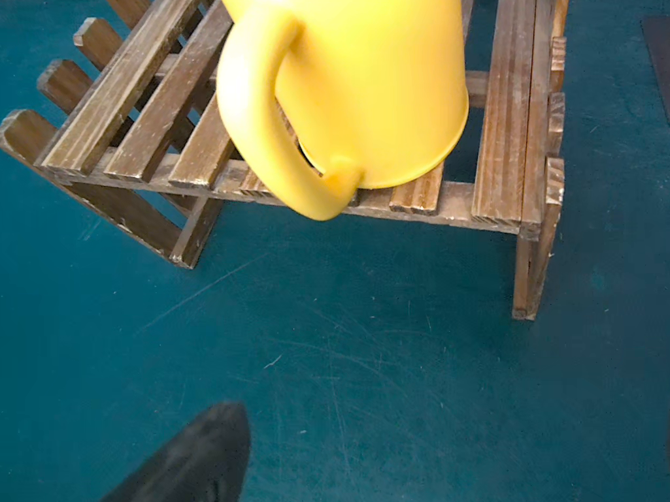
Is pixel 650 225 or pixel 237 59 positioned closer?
pixel 237 59

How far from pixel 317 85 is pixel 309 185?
0.035 m

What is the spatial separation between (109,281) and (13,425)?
109 mm

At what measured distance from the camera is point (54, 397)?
410 millimetres

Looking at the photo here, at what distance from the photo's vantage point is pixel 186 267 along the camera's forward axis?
419mm

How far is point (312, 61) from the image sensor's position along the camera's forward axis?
0.152m

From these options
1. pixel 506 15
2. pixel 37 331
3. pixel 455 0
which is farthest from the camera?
pixel 37 331

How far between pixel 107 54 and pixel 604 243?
1.263 feet

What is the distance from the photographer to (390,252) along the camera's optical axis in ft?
1.224

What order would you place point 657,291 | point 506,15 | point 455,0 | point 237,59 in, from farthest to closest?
point 657,291, point 506,15, point 455,0, point 237,59

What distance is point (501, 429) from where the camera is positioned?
0.977 ft

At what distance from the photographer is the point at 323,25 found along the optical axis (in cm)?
13.8

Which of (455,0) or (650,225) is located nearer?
(455,0)

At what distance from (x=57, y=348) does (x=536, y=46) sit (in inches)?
16.87

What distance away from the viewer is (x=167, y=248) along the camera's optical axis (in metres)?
0.405

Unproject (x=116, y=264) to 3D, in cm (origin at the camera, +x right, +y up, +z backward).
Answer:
(-18.6, -0.7, -44.9)

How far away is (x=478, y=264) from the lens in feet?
1.132

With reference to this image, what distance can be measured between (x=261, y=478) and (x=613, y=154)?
1.189 feet

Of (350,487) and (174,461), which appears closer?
(174,461)

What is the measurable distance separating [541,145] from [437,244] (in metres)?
0.164

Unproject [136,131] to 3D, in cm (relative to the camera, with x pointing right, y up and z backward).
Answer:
(-11.4, 6.9, -28.9)

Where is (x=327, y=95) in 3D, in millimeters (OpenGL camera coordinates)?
(-2, 56, -167)

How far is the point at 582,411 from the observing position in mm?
284
